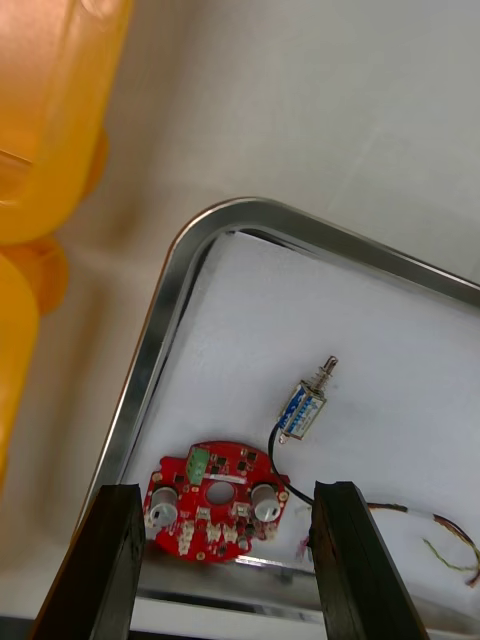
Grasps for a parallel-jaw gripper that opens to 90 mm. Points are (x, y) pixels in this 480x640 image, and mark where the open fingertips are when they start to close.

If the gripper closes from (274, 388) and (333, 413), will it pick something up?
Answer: Yes

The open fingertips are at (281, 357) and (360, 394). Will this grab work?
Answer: No

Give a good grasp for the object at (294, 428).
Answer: [[273, 394], [324, 419]]

